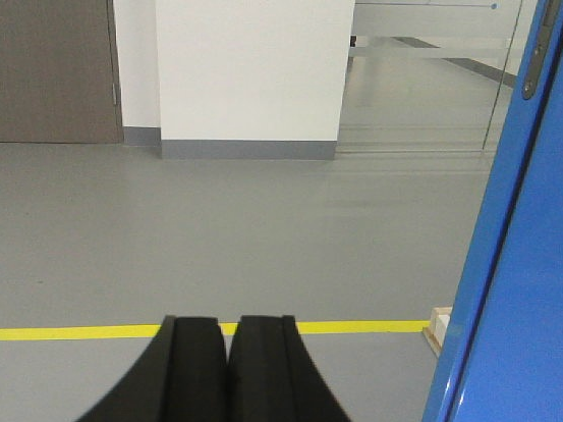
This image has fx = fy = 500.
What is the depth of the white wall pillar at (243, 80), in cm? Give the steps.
Actual size ≈ 96.1 cm
Edges: (159, 80), (344, 80)
Size in the image = 344 - 159 = 185 px
Depth = focal length * actual size / size in the image = 500 * 96.1 / 185 = 259.7 cm
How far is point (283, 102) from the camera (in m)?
2.670
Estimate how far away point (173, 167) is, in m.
2.675
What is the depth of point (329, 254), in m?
1.898
